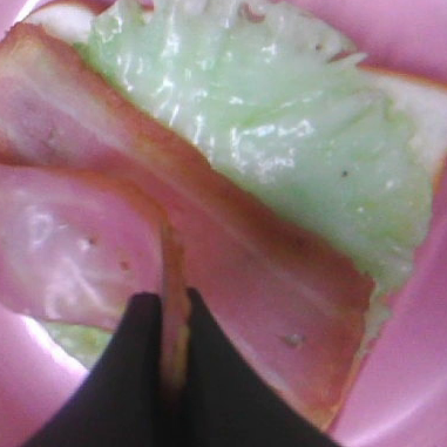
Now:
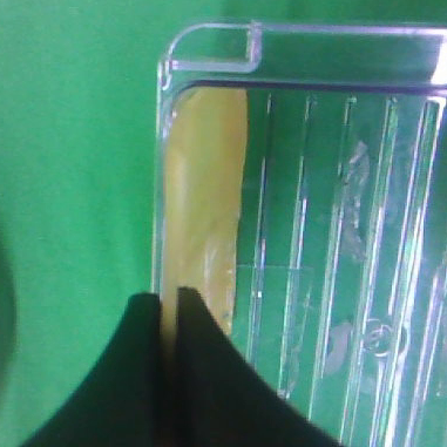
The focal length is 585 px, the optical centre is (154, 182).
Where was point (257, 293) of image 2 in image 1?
out of view
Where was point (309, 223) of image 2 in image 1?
out of view
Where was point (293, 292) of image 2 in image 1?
out of view
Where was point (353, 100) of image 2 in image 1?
out of view
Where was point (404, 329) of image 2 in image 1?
out of view
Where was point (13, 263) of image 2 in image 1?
out of view
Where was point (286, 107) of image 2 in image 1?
out of view
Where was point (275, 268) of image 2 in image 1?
out of view
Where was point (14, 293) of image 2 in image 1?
out of view
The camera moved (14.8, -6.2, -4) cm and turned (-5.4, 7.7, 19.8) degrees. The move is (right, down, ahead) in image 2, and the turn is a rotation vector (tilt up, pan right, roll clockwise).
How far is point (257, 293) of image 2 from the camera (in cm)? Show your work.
In image 1: out of view, so can't triangulate
Depth ≈ 19.5 cm
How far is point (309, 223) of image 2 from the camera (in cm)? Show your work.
In image 1: out of view, so can't triangulate
Depth ≈ 18.6 cm
